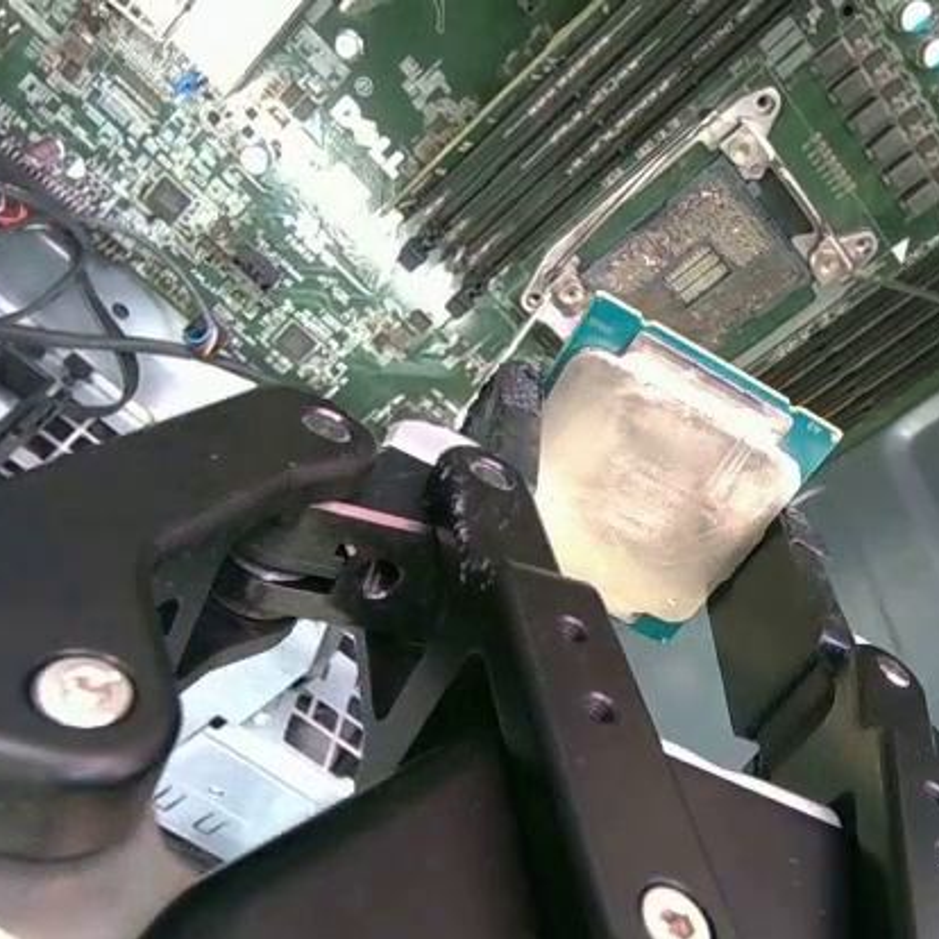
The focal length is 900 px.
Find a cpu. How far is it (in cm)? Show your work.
Pixel: (645, 466)
Endpoints: (542, 413), (759, 541)
Span in pixels = sqrt((759 - 542)^2 + (541 - 413)^2) = 252 px
Real span ≈ 4.2 cm
Distance = focal length * real span / span in pixels = 900 * 4.2 / 252 = 15.0 cm
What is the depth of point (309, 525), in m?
0.10
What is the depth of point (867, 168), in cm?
27.8
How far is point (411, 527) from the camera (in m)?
0.11
